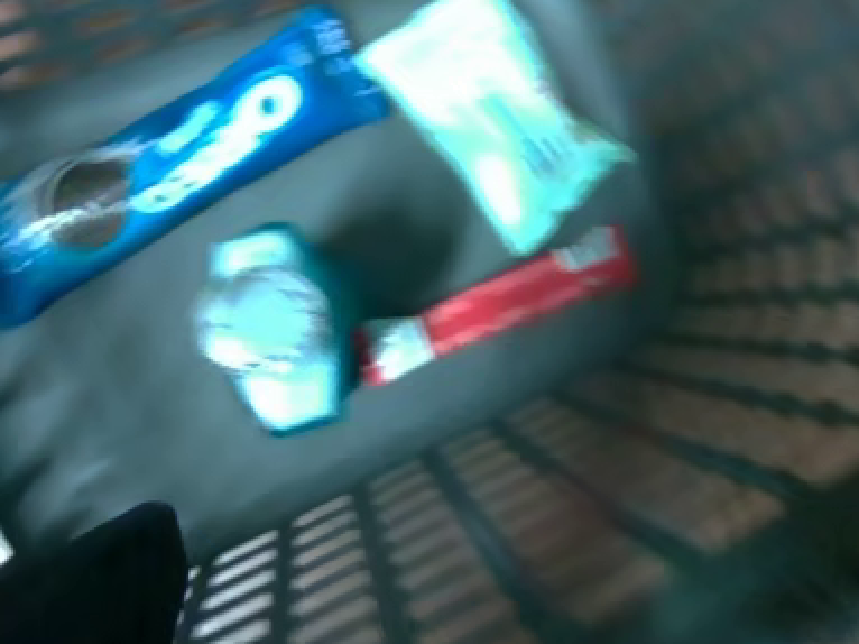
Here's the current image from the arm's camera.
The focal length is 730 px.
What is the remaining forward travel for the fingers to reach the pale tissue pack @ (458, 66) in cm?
31.3 centimetres
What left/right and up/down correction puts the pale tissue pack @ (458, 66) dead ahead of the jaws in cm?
3.5 centimetres left / 1.0 centimetres up
